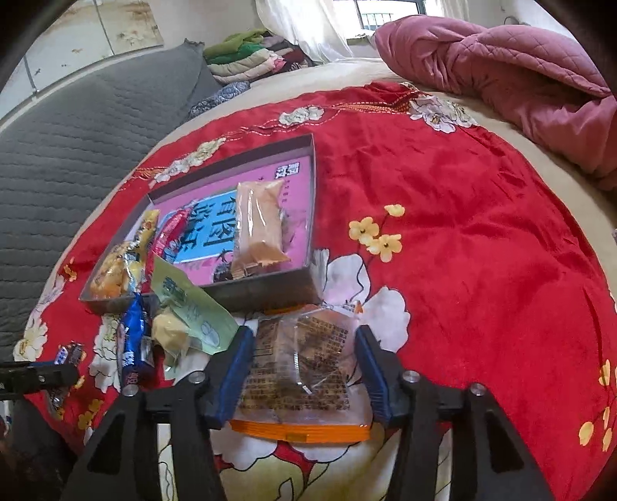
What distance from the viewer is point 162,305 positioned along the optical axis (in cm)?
14.8

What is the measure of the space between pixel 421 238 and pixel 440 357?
0.312 ft

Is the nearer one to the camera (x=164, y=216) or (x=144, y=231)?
(x=144, y=231)

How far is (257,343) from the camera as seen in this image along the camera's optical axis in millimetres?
113

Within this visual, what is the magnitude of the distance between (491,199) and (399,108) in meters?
0.279

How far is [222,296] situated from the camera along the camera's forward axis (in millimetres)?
151

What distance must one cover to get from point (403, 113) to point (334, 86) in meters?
0.404

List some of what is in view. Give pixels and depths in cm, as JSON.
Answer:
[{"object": "tan cake packet", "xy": [259, 227], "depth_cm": 14.3}]

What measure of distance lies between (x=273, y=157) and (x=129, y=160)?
0.845 metres

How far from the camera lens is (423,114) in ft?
0.986

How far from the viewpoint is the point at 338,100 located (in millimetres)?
413

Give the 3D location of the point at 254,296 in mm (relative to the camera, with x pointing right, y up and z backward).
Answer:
(-33, -17, -150)

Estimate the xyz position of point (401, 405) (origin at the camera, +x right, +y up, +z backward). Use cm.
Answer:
(3.1, -4.4, -6.4)

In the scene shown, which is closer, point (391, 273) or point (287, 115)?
point (391, 273)

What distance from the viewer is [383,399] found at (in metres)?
0.069

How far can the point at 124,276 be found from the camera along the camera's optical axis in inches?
7.81

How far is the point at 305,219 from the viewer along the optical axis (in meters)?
0.205

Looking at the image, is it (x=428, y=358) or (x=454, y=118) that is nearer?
(x=428, y=358)
